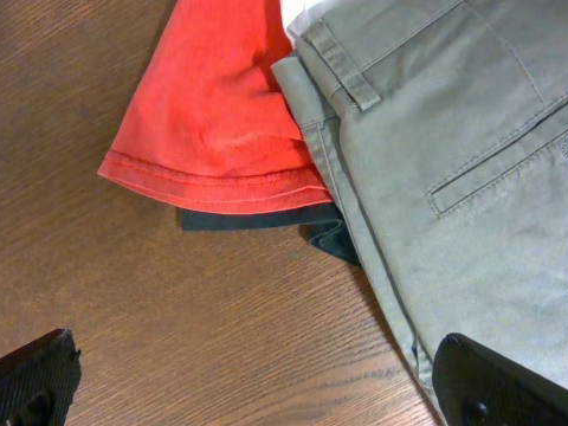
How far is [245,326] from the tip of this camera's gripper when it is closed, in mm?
134

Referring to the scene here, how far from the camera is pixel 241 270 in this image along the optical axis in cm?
22.4

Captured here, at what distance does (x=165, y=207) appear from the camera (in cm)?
22.3

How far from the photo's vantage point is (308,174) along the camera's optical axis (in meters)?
0.217

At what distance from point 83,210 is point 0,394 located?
0.175 m

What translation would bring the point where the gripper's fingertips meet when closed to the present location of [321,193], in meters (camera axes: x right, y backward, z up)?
(0.027, -0.118, 0.045)

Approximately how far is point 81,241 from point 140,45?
0.404 ft

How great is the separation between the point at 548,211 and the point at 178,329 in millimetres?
206

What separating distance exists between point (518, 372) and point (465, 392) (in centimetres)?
1.5

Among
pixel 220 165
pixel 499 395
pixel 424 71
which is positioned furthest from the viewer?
pixel 220 165

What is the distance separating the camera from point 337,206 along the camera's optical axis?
0.207m

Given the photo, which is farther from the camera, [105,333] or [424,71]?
[105,333]

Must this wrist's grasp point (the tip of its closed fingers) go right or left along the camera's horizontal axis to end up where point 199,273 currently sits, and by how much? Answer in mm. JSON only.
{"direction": "left", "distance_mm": 43}

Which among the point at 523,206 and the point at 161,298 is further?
the point at 161,298

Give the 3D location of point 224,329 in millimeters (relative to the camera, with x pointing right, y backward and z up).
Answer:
(-35, -223, -68)

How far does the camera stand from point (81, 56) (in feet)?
0.728

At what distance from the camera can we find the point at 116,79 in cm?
22.3

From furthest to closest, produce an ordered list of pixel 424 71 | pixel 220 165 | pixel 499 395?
pixel 220 165 > pixel 424 71 > pixel 499 395

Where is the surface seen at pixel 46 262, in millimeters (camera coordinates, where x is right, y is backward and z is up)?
(-142, -219, -29)

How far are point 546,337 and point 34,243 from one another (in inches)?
11.45

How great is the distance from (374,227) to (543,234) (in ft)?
0.275

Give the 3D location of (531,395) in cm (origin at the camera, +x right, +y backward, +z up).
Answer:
(4.1, -6.7, -3.1)

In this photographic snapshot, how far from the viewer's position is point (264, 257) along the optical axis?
22.5 centimetres

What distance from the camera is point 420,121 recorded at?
192mm

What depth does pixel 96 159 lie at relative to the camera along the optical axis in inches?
8.71

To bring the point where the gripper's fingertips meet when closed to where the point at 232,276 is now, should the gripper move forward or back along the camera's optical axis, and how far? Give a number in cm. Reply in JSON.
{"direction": "forward", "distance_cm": 12.9}
